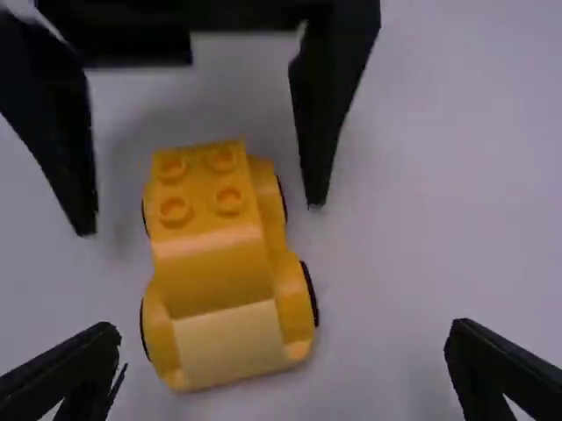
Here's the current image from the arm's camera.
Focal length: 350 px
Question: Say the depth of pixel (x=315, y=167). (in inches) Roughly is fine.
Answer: Approximately 6 in.

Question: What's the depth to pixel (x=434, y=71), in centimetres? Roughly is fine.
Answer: Approximately 24 cm.

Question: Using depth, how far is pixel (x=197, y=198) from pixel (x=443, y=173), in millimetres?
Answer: Approximately 139 mm.

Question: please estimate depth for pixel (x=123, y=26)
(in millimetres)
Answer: Approximately 144 mm.

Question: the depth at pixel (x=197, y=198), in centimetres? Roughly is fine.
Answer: Approximately 11 cm.

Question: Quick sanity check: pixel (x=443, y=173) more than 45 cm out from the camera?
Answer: No.

